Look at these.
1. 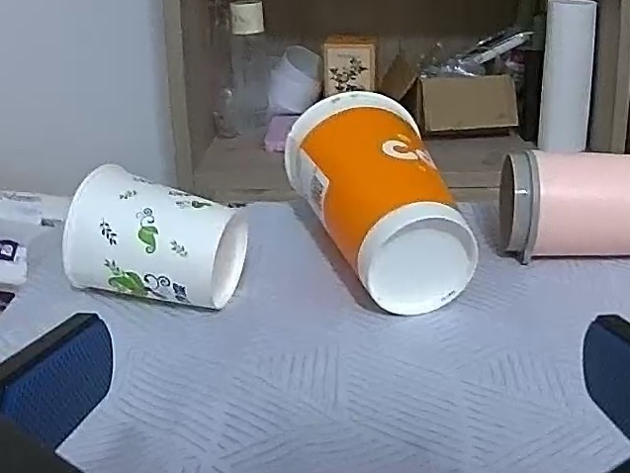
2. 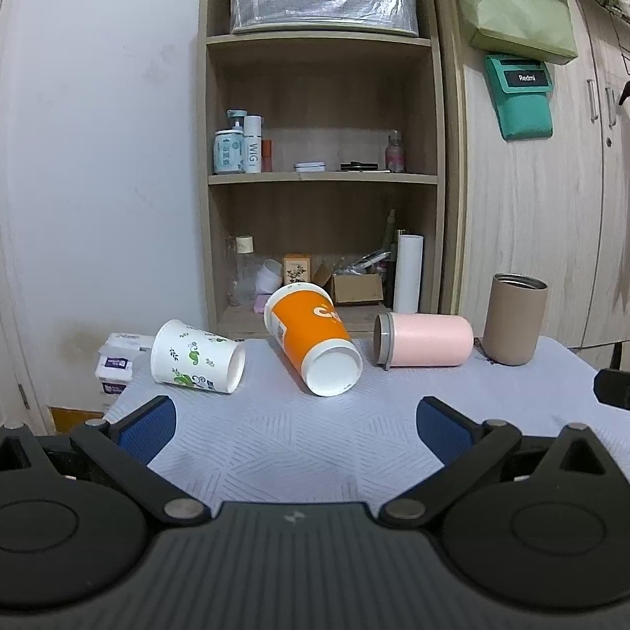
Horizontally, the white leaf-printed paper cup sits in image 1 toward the left.
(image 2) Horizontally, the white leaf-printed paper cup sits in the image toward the left.
